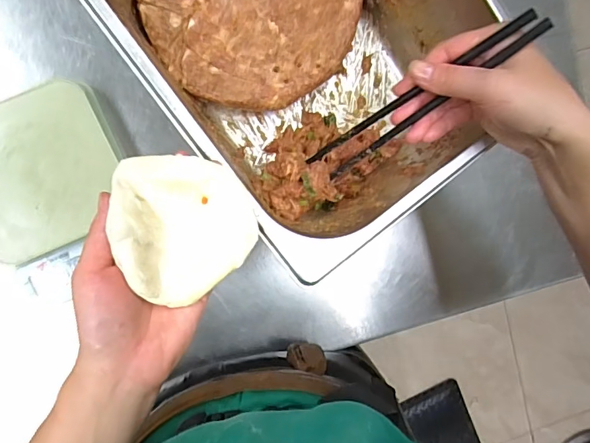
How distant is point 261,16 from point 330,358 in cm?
34.3

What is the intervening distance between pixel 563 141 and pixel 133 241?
11.13 inches

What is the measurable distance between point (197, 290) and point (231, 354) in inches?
8.07

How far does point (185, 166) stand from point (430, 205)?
0.32 m

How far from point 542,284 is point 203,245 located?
0.43 meters

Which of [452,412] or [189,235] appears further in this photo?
[452,412]

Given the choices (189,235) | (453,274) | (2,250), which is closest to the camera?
(189,235)

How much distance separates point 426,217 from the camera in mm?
524

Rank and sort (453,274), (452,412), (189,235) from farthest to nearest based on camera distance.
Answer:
(452,412)
(453,274)
(189,235)

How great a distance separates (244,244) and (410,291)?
0.861ft

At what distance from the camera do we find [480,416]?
61.75 inches

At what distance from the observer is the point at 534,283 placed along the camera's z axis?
543mm

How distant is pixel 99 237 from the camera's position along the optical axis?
0.926 feet

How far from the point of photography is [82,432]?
277mm

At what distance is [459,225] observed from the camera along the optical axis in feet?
1.73

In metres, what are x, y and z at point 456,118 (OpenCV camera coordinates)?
(0.124, -0.079, 0.348)

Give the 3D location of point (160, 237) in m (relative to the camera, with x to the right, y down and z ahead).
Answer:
(-0.090, 0.011, 0.304)

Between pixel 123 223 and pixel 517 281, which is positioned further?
pixel 517 281

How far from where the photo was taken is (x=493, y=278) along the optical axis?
53.6 centimetres

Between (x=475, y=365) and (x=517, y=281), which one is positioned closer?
(x=517, y=281)

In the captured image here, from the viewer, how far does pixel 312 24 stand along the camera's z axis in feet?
1.45

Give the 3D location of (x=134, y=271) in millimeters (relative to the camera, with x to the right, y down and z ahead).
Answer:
(-100, 31, 281)

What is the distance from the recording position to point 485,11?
361mm
